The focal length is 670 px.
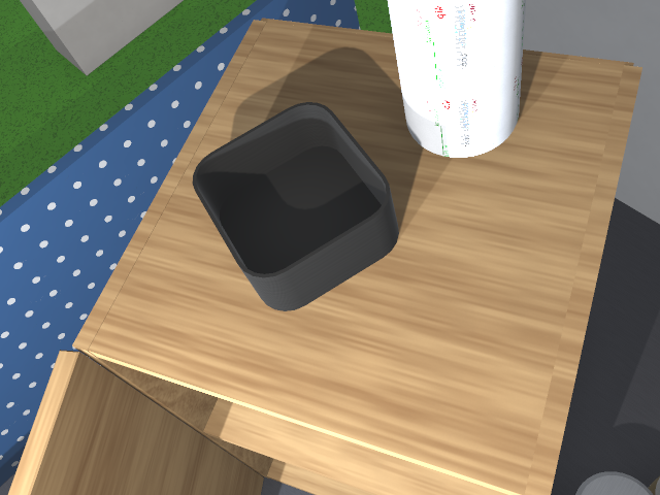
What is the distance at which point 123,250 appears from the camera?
3.168ft

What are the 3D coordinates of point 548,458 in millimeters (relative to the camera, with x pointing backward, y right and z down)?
(-333, 108, 105)

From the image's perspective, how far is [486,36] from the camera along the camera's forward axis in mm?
340

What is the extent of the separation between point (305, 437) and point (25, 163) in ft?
5.52

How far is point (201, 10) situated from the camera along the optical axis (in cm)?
213.3

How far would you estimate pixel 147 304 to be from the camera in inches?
16.70

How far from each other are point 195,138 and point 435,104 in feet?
0.61

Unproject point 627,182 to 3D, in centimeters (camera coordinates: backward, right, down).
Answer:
(-98.5, 43.8, -9.6)

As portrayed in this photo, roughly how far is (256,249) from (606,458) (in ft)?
1.61

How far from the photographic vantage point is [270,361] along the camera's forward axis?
38.9 cm

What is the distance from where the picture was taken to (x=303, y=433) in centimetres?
56.7

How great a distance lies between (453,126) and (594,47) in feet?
1.79

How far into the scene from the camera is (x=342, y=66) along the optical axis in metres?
0.49

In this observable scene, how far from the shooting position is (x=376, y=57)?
1.605ft

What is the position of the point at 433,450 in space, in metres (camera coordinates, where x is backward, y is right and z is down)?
(-0.346, 0.053, 0.104)

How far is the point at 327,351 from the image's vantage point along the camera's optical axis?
1.262 ft
